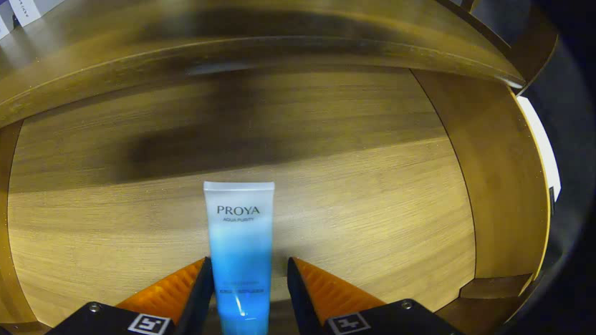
Prompt: Let me know how far beyond the spot at pixel (288, 13) the open drawer located at (357, 197) sits along the viewing direction. Answer in centimeters.
Response: The camera's distance to the open drawer located at (357, 197) is greater than its distance to the spot at pixel (288, 13) by 10 centimeters.

Prompt: Let me know how far beyond the bench located at (228, 18) the spot at pixel (147, 144) sits along the viewing direction. Answer in centimeters.
Response: The camera's distance to the spot at pixel (147, 144) is greater than its distance to the bench located at (228, 18) by 8 centimeters.

Prompt: Let me know how far beyond the spot at pixel (276, 9) the spot at pixel (360, 126) sits along the viewing direction. Answer in centimeters.
Response: The camera's distance to the spot at pixel (360, 126) is greater than its distance to the spot at pixel (276, 9) by 12 centimeters.

Prompt: Give me the range from the camera to the spot at pixel (191, 90). Answer in centimeters.
Response: The distance from the camera to the spot at pixel (191, 90) is 17 centimeters.

Prompt: Which one is less deep in the scene, the spot at pixel (408, 181) or the spot at pixel (362, 277)?
Response: Of the spot at pixel (362, 277) and the spot at pixel (408, 181), the one nearer the lens is the spot at pixel (362, 277).

Prompt: How far is it from the bench located at (228, 18) over to the open drawer located at (357, 197), in centimeters?
Response: The 3D distance between the bench located at (228, 18) and the open drawer located at (357, 197) comes to 15 centimeters.

Prompt: how far the spot at pixel (360, 126) from the spot at pixel (408, 181)
Answer in centimeters.
Response: The distance from the spot at pixel (360, 126) to the spot at pixel (408, 181) is 7 centimeters.

